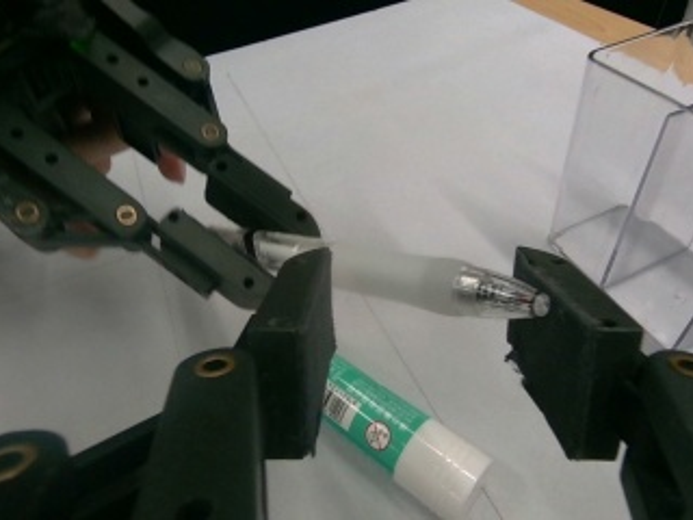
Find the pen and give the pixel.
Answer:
(410,284)

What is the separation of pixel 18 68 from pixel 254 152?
0.214 m

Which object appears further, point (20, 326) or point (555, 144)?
point (555, 144)

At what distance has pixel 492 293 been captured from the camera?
0.087 m

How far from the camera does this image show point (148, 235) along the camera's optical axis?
132 millimetres

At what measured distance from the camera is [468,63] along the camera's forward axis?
39.3cm

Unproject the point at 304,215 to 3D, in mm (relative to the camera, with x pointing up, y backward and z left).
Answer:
(14, -144, 12)

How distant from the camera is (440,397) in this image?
196 mm

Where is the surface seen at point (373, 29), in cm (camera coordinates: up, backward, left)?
(22.8, -46.2, -2.7)

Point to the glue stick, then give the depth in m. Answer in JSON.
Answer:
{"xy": [399, 432], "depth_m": 0.163}

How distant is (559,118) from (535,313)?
0.940 feet

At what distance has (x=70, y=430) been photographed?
0.213m

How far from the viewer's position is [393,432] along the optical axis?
0.163m

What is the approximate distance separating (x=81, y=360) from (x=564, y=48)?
1.387ft

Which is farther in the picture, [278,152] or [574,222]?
[278,152]

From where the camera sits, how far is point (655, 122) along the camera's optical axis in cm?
15.5

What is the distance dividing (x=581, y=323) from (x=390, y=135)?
28.2 cm

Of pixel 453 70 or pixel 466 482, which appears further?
pixel 453 70

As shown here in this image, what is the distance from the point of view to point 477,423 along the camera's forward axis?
0.186 m
